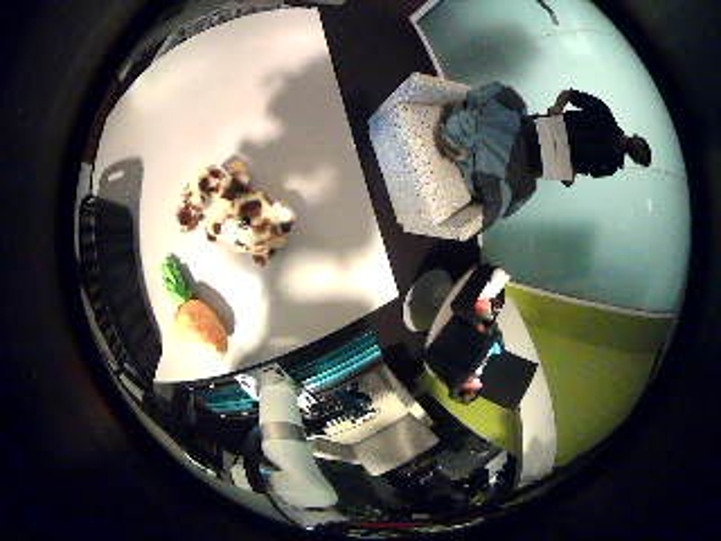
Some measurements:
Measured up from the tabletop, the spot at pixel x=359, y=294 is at 0.0cm.
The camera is 29.0cm above the tabletop.
